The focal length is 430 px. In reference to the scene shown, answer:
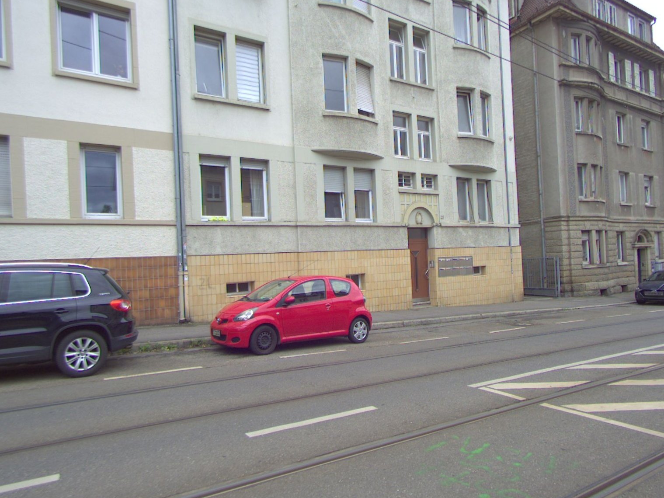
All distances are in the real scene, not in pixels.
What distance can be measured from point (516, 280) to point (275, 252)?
11362 millimetres

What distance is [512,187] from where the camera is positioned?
61.6ft

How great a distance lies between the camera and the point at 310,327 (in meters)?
8.74

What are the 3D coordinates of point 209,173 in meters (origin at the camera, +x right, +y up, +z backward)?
(-4.64, 2.75, -16.16)

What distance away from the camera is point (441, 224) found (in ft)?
53.0

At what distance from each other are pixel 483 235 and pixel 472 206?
1.30m

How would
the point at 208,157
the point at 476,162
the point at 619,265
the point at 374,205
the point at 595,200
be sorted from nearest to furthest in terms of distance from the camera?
the point at 208,157 → the point at 374,205 → the point at 476,162 → the point at 595,200 → the point at 619,265

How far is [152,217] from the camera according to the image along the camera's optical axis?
416 inches

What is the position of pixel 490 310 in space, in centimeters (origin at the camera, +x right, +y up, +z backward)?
(525, -197, -1443)

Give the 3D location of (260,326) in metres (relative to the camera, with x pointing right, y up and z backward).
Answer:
(-1.35, -1.41, -8.06)

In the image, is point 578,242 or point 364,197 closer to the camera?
point 364,197

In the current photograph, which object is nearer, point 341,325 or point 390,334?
point 341,325

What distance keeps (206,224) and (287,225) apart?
2438 mm

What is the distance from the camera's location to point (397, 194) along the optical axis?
49.4 ft

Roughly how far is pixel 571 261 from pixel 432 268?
10.0 meters

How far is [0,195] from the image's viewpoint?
912 centimetres

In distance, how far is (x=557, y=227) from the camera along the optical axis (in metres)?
21.4

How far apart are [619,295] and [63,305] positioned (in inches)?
885

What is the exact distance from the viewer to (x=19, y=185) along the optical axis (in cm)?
915

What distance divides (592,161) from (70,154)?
23.3 metres

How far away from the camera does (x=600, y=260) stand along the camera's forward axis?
22.2 m

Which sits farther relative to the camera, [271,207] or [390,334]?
[271,207]

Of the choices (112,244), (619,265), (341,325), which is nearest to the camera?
(341,325)
